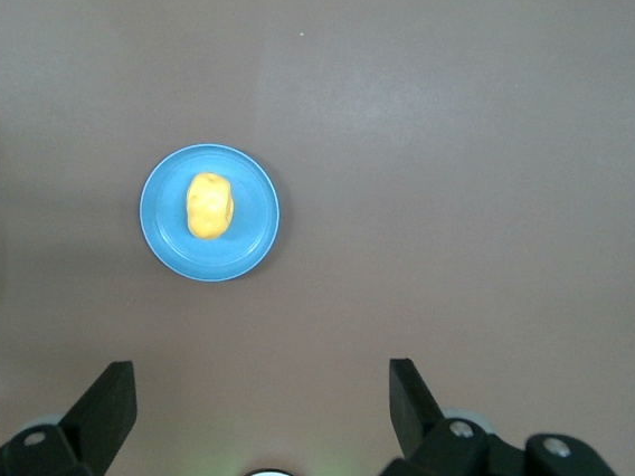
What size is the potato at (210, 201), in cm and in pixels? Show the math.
True span ≈ 9.1 cm
Opposite edges: (210, 172), (210, 238)
Apparent span = 238 − 172 = 66 px
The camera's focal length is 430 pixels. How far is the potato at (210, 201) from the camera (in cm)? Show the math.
Distance = focal length × true span ÷ apparent span = 430 × 9.1 ÷ 66 = 59.3 cm
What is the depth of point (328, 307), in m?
0.66
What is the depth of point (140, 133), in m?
0.62
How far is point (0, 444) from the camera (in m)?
0.70
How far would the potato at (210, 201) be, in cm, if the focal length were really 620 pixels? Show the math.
Distance = focal length × true span ÷ apparent span = 620 × 9.1 ÷ 66 = 85.5 cm
